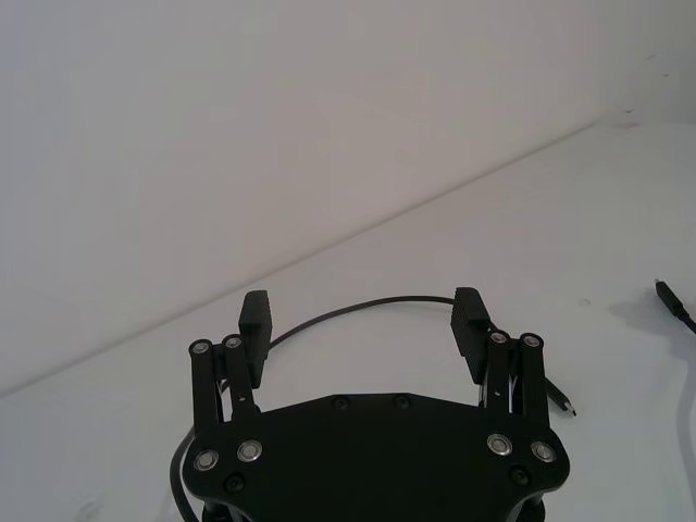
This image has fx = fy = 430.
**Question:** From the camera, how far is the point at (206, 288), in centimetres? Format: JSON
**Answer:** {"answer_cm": 45.5}

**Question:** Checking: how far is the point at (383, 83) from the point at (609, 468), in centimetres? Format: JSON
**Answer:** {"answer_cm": 41.5}

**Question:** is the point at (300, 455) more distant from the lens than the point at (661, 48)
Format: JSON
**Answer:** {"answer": false}

